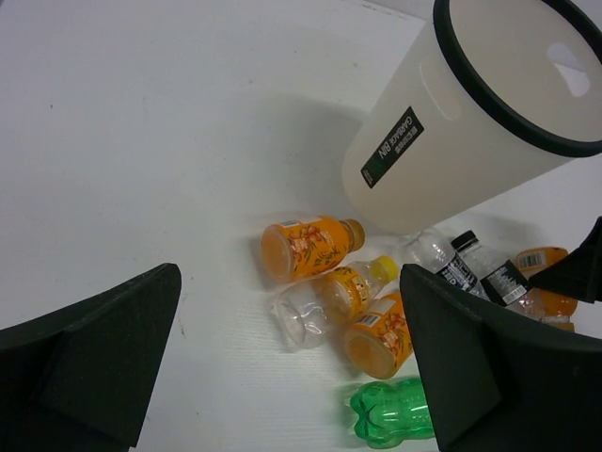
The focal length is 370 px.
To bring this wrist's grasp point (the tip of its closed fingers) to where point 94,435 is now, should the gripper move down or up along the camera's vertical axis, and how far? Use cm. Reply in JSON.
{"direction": "down", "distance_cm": 3.5}

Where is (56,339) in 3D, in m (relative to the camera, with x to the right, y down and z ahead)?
(-0.053, 0.023, 0.077)

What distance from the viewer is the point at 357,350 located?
37.8 cm

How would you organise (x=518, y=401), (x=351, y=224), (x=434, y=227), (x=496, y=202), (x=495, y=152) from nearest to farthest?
(x=518, y=401) → (x=495, y=152) → (x=351, y=224) → (x=434, y=227) → (x=496, y=202)

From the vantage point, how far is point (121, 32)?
0.469 m

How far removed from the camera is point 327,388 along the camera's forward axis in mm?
391

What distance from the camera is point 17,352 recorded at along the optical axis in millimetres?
67

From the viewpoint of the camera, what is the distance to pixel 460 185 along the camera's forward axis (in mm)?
348

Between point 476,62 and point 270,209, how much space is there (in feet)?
0.932

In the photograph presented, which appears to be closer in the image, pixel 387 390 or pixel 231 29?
pixel 387 390

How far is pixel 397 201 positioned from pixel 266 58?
285mm

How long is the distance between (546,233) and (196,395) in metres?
0.548

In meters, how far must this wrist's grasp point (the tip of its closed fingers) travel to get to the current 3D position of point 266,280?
0.268

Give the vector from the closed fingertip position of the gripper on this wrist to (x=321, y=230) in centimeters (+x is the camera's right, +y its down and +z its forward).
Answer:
(2.4, -1.7, 23.1)

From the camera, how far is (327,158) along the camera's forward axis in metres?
0.493

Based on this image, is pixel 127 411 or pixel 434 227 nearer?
pixel 127 411

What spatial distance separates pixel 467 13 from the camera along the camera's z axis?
356mm

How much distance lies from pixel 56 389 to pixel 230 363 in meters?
0.312

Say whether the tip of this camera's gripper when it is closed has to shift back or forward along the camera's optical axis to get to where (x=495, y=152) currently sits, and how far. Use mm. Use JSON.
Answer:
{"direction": "forward", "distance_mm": 144}

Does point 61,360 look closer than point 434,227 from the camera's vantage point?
Yes

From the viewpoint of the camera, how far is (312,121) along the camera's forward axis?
0.507 metres

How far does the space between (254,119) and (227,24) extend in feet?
0.537

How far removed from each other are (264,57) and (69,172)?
0.300 m

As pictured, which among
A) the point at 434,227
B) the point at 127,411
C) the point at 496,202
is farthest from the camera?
the point at 496,202

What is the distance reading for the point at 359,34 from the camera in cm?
59.8

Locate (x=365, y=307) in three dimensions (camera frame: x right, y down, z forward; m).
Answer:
(0.065, 0.080, 0.385)

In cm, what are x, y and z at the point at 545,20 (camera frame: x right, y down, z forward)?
(23.7, -20.7, 35.6)
